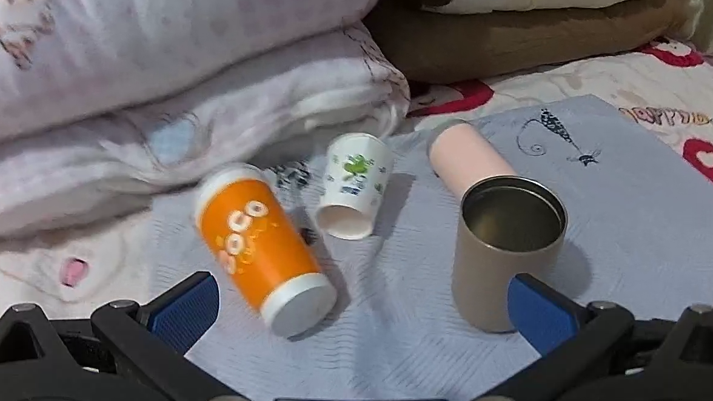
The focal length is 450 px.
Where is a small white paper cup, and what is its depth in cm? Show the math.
Location: (353, 185)
Edges: (342, 238), (365, 133)
Span in the image = √((365 - 342)² + (238 - 133)²) = 107 px
Actual span ≈ 9.9 cm
Distance = focal length · actual span / span in the image = 450 · 9.9 / 107 = 41.6 cm
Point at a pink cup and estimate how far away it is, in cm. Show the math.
Location: (468, 158)
Edges: (443, 184), (489, 142)
Span in the image = √((489 - 443)² + (184 - 142)²) = 62 px
Actual span ≈ 6.1 cm
Distance = focal length · actual span / span in the image = 450 · 6.1 / 62 = 44.3 cm
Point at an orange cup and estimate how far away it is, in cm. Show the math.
Location: (262, 252)
Edges: (227, 274), (297, 229)
Span in the image = √((297 - 227)² + (274 - 229)²) = 83 px
Actual span ≈ 6.6 cm
Distance = focal length · actual span / span in the image = 450 · 6.6 / 83 = 35.8 cm
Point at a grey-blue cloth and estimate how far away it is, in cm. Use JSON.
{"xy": [656, 209], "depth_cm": 40.0}
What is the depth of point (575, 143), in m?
0.501
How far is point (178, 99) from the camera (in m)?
0.455
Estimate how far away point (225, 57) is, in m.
0.431
